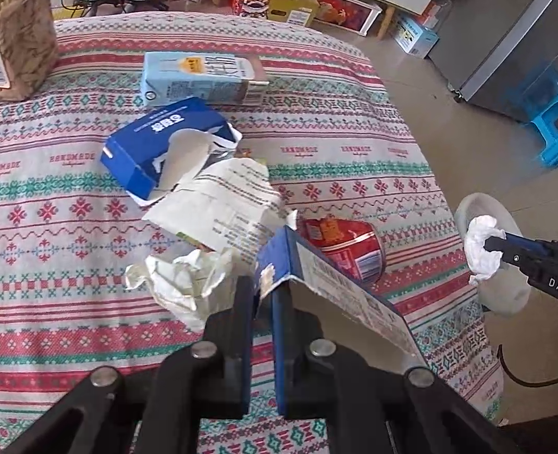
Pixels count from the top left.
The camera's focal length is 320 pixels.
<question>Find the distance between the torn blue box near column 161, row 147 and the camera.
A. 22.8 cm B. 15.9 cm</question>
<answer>A</answer>
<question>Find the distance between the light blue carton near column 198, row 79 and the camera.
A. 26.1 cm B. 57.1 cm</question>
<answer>A</answer>
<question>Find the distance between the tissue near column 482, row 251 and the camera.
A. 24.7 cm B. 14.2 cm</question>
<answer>A</answer>
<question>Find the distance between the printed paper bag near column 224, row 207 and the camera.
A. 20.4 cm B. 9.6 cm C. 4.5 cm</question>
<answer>A</answer>
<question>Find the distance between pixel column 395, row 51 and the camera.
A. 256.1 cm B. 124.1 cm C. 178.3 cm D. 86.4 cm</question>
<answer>B</answer>
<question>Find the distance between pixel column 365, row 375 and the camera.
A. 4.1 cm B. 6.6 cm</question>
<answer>B</answer>
